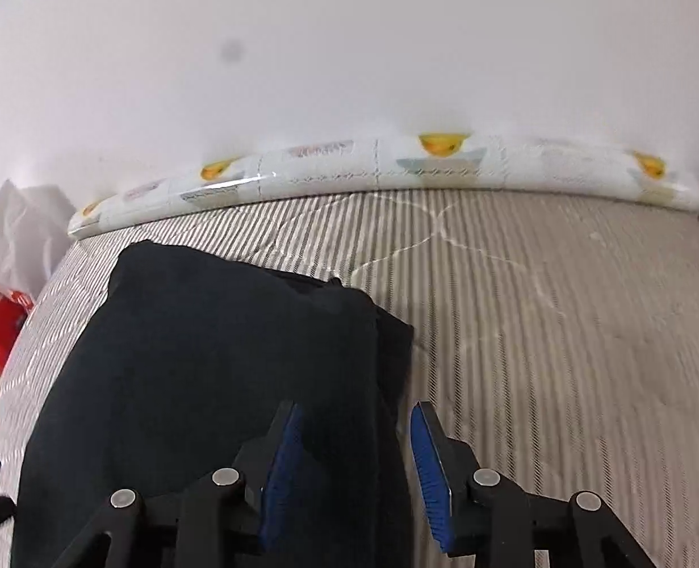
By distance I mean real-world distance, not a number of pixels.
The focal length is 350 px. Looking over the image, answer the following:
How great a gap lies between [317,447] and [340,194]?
0.932 feet

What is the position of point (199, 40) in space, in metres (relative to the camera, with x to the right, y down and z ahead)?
(-0.153, -0.254, 0.276)

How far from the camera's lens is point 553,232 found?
1.006 feet

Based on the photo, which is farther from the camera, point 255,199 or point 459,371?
point 255,199

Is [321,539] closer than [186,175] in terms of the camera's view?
Yes

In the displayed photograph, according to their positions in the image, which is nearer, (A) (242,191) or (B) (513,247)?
(B) (513,247)

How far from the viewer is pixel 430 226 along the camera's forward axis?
1.097 ft

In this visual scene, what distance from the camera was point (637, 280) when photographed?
0.257 metres

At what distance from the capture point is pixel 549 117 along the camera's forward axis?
29.1cm

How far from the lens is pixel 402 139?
341 mm

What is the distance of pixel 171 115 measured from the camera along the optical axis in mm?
340

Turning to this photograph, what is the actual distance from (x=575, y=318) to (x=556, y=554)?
9.41 inches

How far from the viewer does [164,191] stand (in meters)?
0.408

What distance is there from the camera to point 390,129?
1.105 feet

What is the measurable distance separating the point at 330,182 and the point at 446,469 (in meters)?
0.319

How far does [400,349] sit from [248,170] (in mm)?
274

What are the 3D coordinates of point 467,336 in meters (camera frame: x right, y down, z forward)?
(0.087, 0.038, 0.251)

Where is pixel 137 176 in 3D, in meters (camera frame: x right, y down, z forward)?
(-0.287, -0.152, 0.404)

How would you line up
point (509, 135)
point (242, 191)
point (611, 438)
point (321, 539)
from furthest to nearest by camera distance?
point (242, 191) > point (509, 135) > point (611, 438) > point (321, 539)

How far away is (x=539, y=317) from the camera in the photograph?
0.835 ft

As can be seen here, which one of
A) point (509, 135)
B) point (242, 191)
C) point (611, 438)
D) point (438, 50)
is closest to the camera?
point (611, 438)

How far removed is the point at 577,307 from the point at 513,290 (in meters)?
0.060

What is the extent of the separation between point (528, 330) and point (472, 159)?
0.179m
